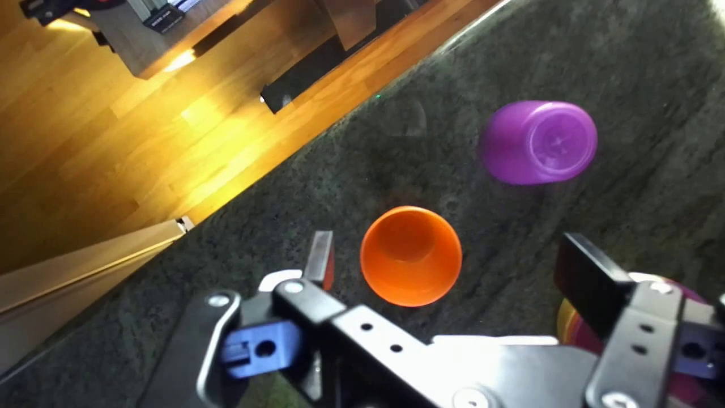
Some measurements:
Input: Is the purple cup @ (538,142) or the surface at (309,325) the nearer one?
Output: surface at (309,325)
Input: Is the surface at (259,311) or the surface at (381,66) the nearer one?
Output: surface at (259,311)
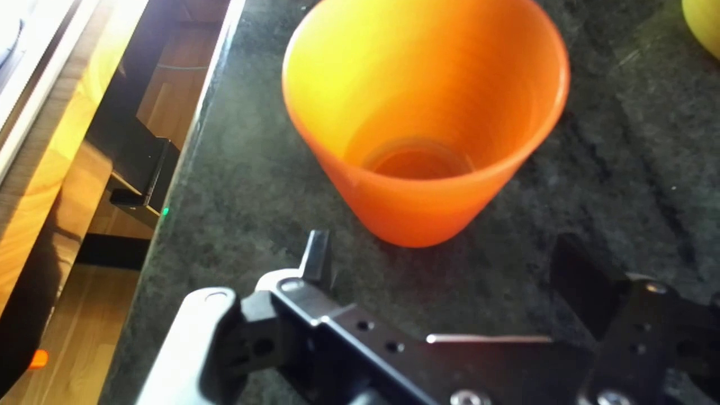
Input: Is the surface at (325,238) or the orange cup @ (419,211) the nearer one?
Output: orange cup @ (419,211)
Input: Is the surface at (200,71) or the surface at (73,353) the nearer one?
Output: surface at (73,353)
